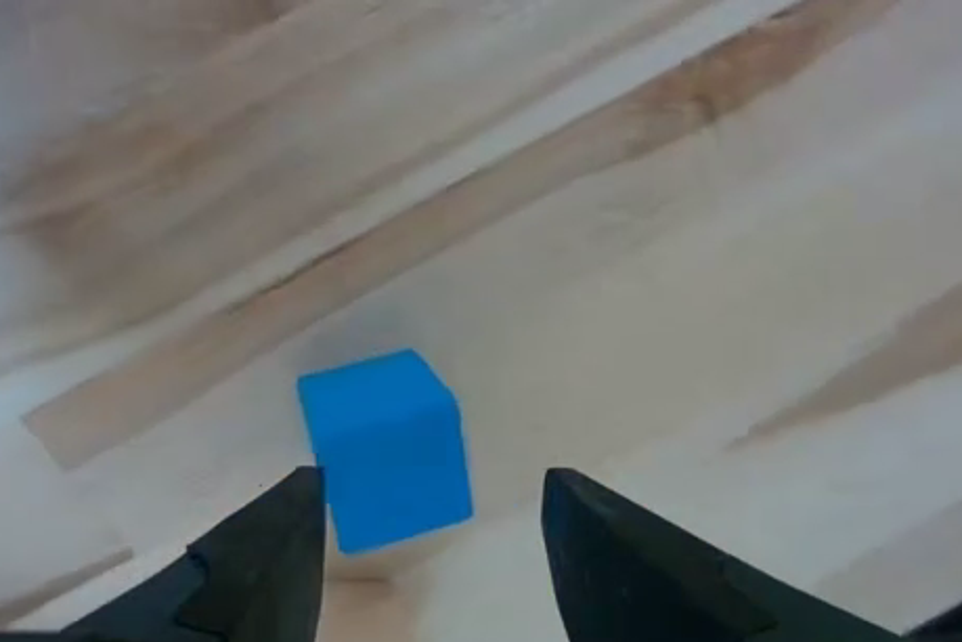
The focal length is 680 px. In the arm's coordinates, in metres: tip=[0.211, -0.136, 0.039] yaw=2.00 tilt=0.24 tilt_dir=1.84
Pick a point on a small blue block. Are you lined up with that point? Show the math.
Small blue block: at (382, 408)
Spot straight below the gripper: (391, 410)
Error right in the image ≈ -0.003 m
Error up in the image ≈ 0.001 m
Image right, in the arm's axes = (cos(yaw), sin(yaw)) = (cos(2.00), sin(2.00)) = (-0.416, 0.909)
Image up, in the arm's axes = (-sin(yaw), cos(yaw)) = (-0.909, -0.416)
Move = error right · image right + error up · image up = -0.003 · (-0.416, 0.909) + 0.001 · (-0.909, -0.416) = (0.000, -0.003) m
Goal = tip + move = (0.211, -0.136) + (0.000, -0.003) = (0.211, -0.139) m
Distance to move = √(0.000² + (-0.003)²) = 0.003 m
Lined up (within 0.02 m)? 0.003 < 0.02, so yes
